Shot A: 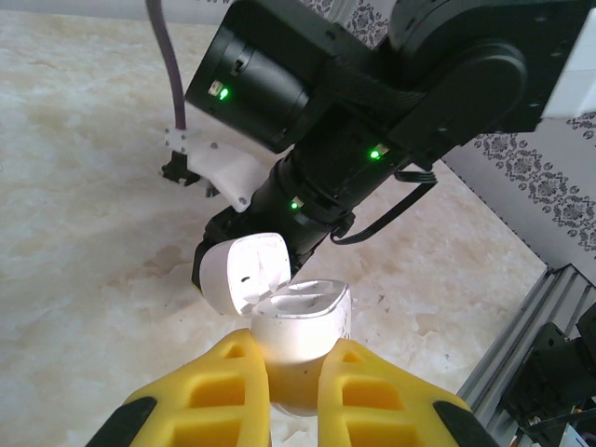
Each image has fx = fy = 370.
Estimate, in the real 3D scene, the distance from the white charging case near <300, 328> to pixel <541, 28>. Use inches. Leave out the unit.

5.8

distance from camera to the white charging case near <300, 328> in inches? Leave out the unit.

3.2

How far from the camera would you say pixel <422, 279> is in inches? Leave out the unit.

19.3

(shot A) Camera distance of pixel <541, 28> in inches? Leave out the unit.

5.4

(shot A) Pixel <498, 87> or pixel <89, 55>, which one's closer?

pixel <498, 87>

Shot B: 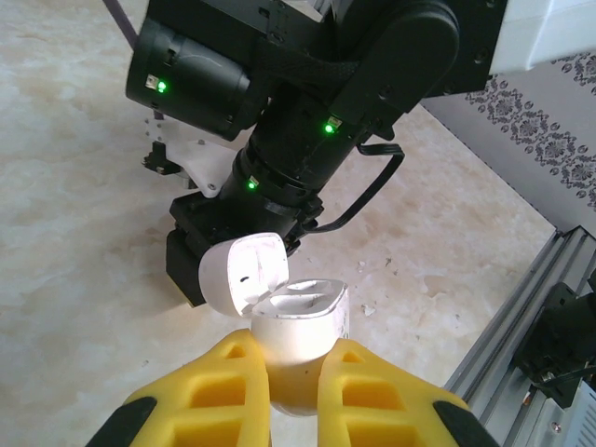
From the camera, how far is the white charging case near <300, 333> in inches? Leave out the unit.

3.2

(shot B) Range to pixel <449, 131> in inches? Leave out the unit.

27.9

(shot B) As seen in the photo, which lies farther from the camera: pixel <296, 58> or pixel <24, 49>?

pixel <24, 49>

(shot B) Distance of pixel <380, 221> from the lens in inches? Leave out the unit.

18.5

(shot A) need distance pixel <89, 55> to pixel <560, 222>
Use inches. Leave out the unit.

32.6

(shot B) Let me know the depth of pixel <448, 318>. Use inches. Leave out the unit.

16.3

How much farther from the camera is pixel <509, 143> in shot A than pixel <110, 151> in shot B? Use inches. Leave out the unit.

12.8

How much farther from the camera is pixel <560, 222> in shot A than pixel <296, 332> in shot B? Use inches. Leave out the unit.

23.4

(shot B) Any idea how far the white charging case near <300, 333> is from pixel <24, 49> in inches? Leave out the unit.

20.1

